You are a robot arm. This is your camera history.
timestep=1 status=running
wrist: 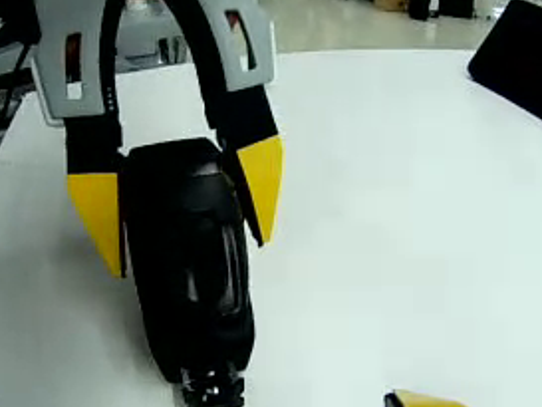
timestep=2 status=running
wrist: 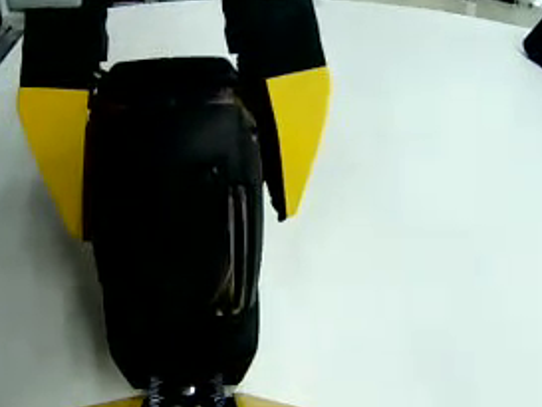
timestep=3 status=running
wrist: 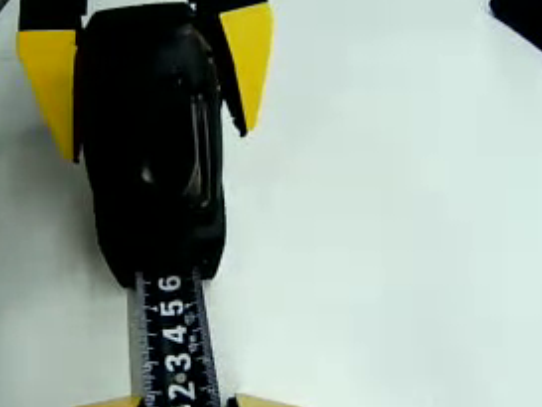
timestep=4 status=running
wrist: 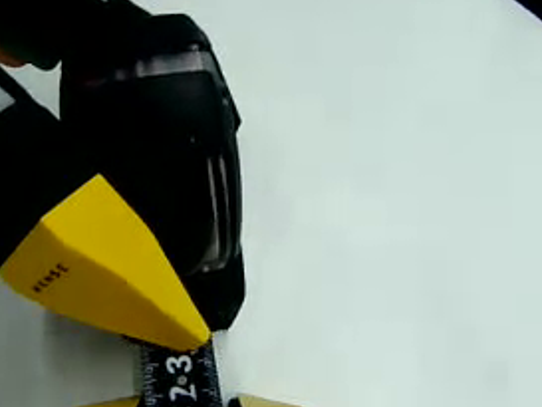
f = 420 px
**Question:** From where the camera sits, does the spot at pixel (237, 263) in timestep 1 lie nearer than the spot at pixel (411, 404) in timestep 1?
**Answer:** no

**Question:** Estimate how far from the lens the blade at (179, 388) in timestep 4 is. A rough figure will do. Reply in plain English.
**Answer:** It's 11 centimeters away.

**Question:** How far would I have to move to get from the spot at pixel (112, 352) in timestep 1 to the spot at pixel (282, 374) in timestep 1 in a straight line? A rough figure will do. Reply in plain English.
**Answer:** They're about 8 centimeters apart.

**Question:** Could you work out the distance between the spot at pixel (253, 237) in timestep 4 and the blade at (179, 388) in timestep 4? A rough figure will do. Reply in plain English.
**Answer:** I'd say 7 centimeters.

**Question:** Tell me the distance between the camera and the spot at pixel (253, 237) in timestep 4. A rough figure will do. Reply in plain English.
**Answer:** Estimated at 17 centimeters.

